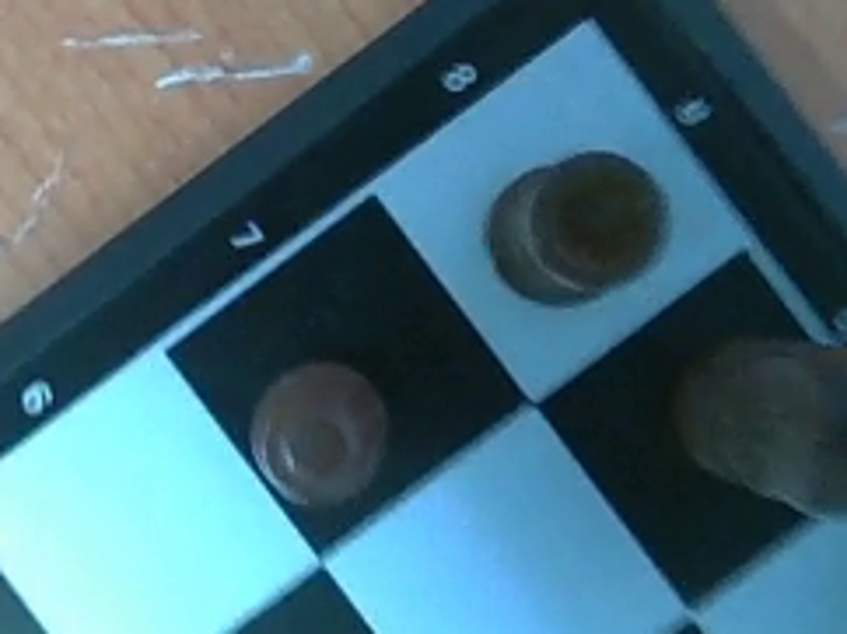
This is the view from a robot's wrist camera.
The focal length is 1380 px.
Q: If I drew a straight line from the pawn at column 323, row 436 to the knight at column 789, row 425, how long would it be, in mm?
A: roughly 45 mm
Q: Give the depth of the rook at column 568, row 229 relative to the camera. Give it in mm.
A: roughly 132 mm
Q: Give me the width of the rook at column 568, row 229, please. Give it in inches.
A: roughly 0.5 in
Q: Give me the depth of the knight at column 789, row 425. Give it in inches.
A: roughly 5.1 in
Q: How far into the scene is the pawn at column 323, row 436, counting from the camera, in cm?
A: roughly 13.8 cm
